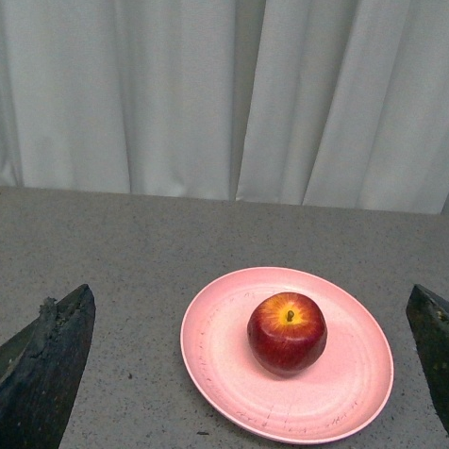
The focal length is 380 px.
<question>Would the fingertips overshoot the level of the plate near <321, 406> were the gripper moved 20 cm forward along its axis?</question>
<answer>yes</answer>
<question>The apple won't move. To reach it, does the plate near <321, 406> go up or down in the image?</question>
<answer>up</answer>
<question>Is moving the gripper left a move away from the apple?</question>
<answer>yes</answer>
<question>If the robot's other arm moved the plate near <321, 406> into line with this gripper, toward which side of the image would it move it?</question>
<answer>left</answer>
<question>Would the fingertips move past the apple with the gripper advancing 50 cm?</question>
<answer>yes</answer>
